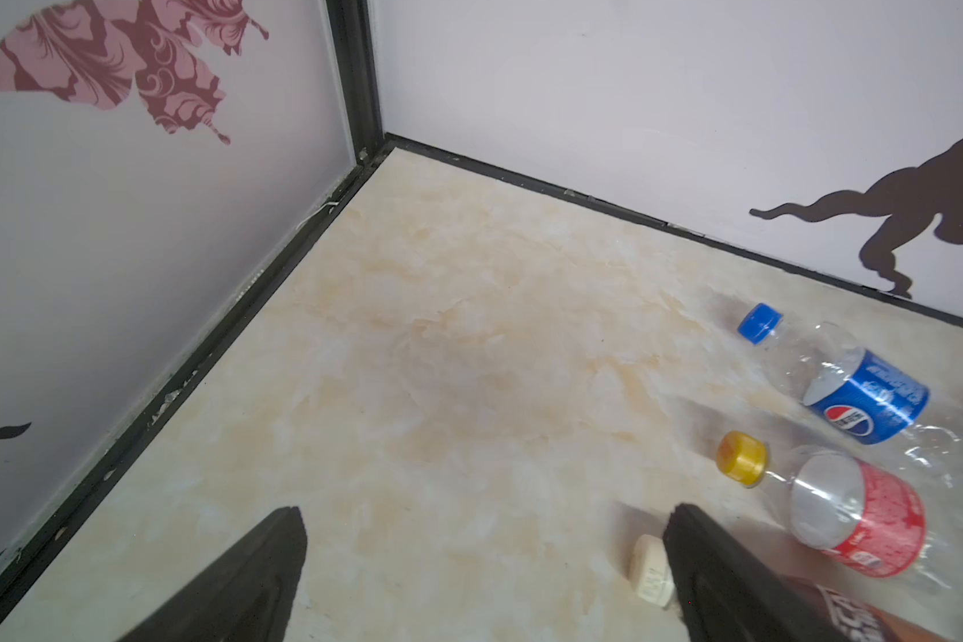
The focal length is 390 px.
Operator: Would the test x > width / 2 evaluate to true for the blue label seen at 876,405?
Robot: yes
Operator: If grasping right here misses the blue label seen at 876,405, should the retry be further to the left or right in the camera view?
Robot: right
